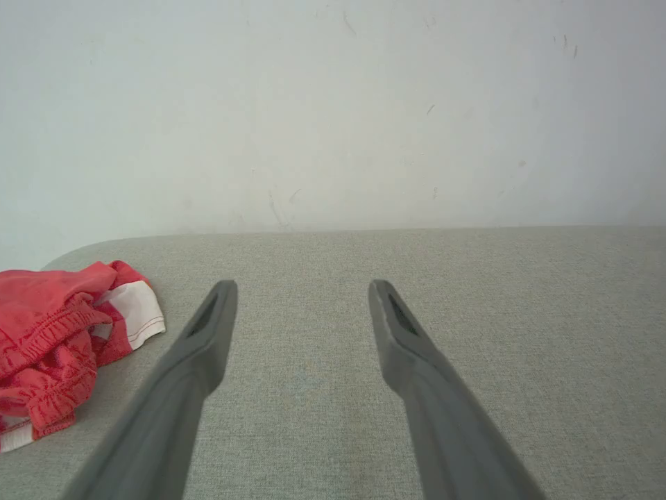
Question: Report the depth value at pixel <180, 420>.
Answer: About 6.2 cm

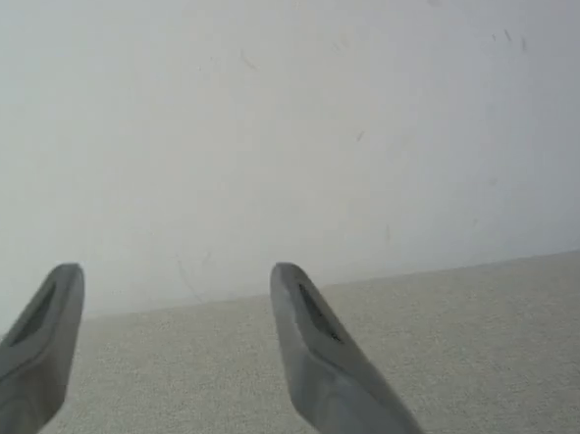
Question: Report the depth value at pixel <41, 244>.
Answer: About 58.6 cm

